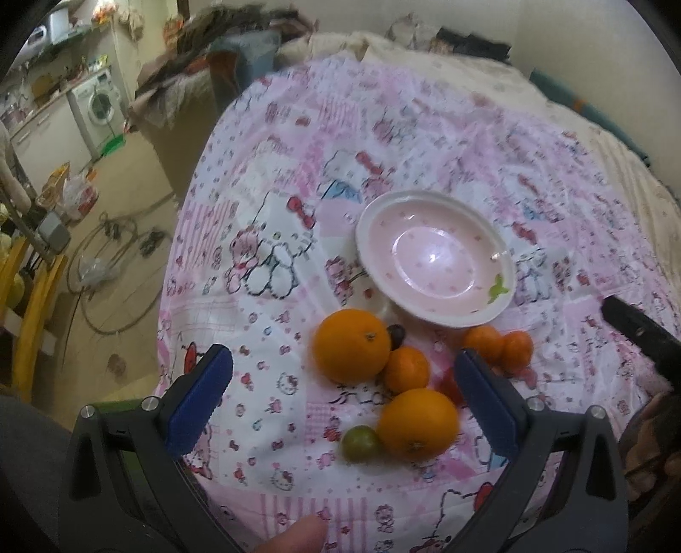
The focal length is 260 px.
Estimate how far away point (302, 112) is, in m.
0.428
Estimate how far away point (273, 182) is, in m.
0.308
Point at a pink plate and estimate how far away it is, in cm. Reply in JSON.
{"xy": [429, 250], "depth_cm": 30.8}
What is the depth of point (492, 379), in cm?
7.5
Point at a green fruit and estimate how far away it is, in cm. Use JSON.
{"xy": [360, 444], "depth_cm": 16.4}
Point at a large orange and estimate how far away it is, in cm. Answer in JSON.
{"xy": [351, 342], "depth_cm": 18.9}
